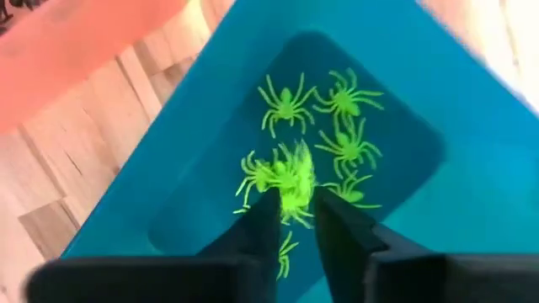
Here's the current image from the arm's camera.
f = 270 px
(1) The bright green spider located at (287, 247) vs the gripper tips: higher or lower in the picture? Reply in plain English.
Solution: In the picture, the bright green spider located at (287, 247) appears lower than the gripper tips.
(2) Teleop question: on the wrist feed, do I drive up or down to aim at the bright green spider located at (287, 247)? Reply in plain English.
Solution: Down from the camera's view.
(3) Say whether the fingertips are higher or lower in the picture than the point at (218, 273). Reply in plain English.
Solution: In the picture, the fingertips appear higher than the point at (218, 273).
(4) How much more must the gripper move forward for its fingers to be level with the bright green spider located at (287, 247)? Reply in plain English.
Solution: 3.8 centimeters along the approach axis.
